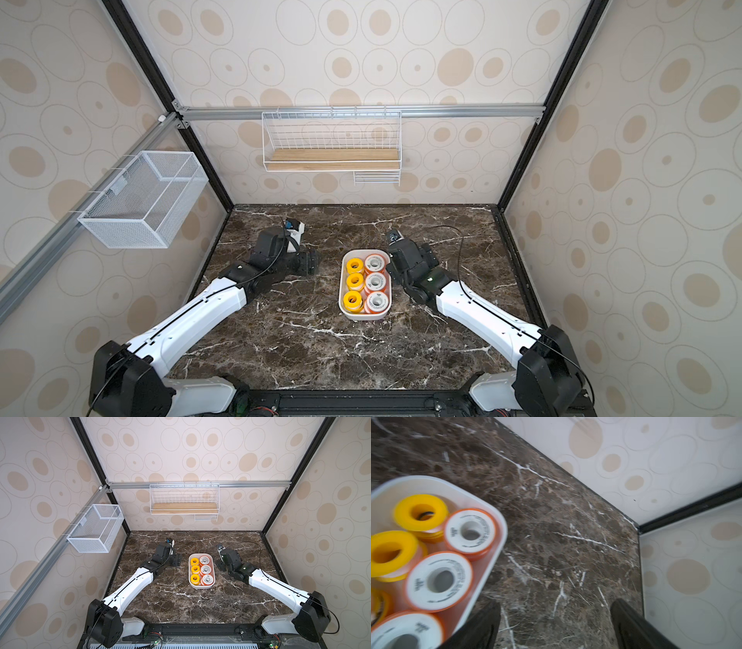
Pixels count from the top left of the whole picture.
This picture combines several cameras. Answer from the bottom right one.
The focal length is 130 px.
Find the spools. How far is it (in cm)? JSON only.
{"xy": [421, 578], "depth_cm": 16.5}
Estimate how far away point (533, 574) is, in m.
0.283
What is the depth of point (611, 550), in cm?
42.7
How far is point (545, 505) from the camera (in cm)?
36.4
